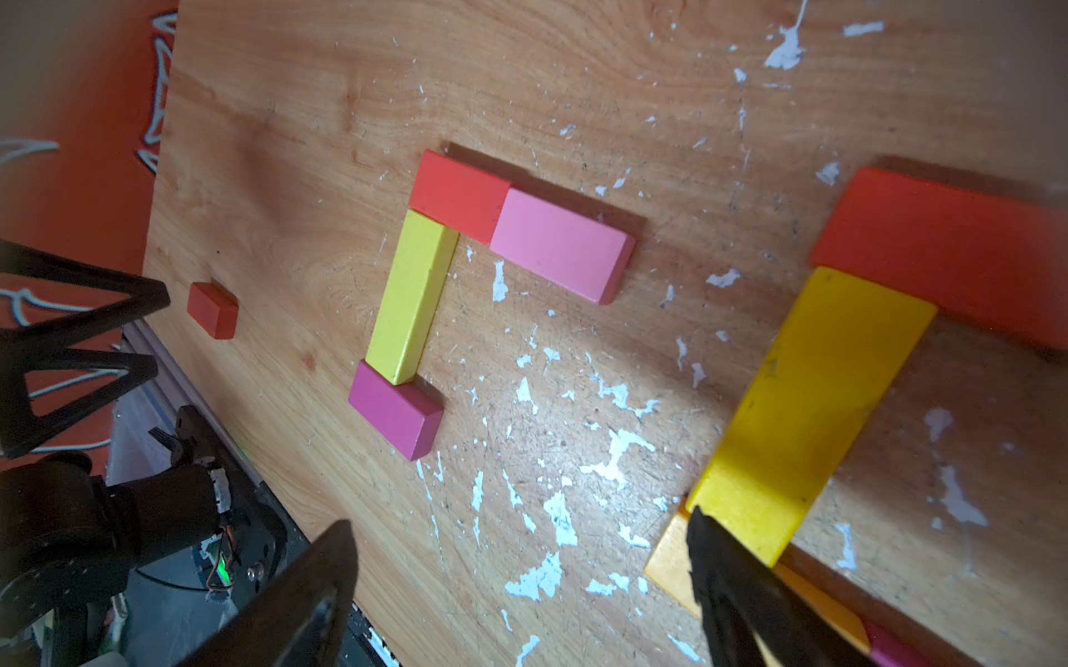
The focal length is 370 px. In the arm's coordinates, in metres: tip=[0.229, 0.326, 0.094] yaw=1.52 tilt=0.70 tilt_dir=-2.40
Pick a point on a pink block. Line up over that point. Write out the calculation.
Pink block: at (576, 251)
Spot straight below the gripper: (618, 452)
Error right in the picture ≈ -0.013 m
Error up in the picture ≈ 0.080 m
Picture right, in the arm's axes = (cos(yaw), sin(yaw)) = (cos(1.52), sin(1.52)) = (0.051, 0.999)
Picture up, in the arm's axes = (-sin(yaw), cos(yaw)) = (-0.999, 0.051)
Move = error right · picture right + error up · picture up = -0.013 · (0.051, 0.999) + 0.080 · (-0.999, 0.051) = (-0.081, -0.009) m
Target = tip + move = (0.229, 0.326) + (-0.081, -0.009) = (0.148, 0.317) m
Length of the move = √((-0.081)² + (-0.009)²) = 0.081 m
Lined up to begin with (within 0.02 m)? 0.081 ≥ 0.02, so no
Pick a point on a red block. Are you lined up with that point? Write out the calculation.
Red block: at (458, 195)
Spot straight below the gripper: (618, 452)
Error right in the picture ≈ -0.077 m
Error up in the picture ≈ 0.112 m
Picture right, in the arm's axes = (cos(yaw), sin(yaw)) = (cos(1.52), sin(1.52)) = (0.051, 0.999)
Picture up, in the arm's axes = (-sin(yaw), cos(yaw)) = (-0.999, 0.051)
Move = error right · picture right + error up · picture up = -0.077 · (0.051, 0.999) + 0.112 · (-0.999, 0.051) = (-0.116, -0.071) m
Target = tip + move = (0.229, 0.326) + (-0.116, -0.071) = (0.113, 0.255) m
Length of the move = √((-0.116)² + (-0.071)²) = 0.136 m
Lined up (within 0.02 m)? 0.136 ≥ 0.02, so no
